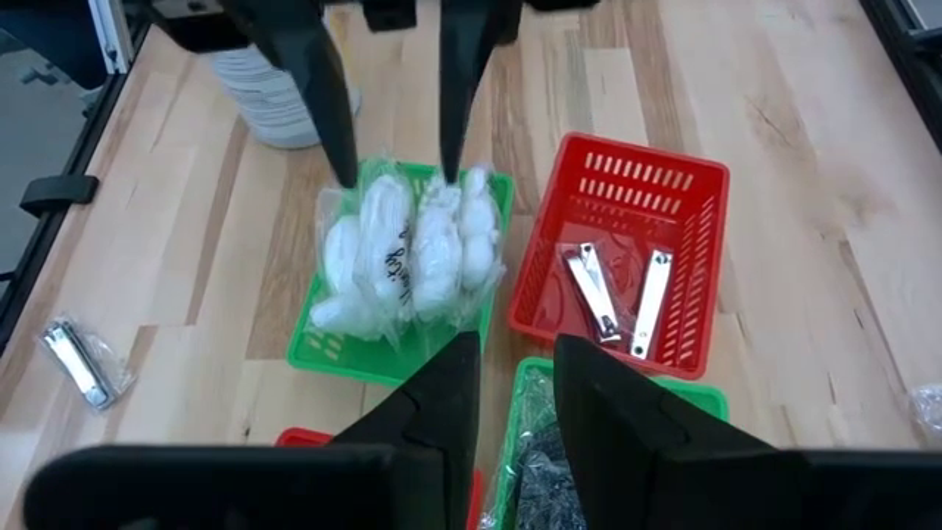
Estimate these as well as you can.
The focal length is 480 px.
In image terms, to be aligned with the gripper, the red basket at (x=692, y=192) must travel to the left.
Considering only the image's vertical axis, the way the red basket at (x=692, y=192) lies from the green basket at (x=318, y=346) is up.
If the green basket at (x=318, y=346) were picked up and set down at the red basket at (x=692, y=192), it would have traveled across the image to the right.
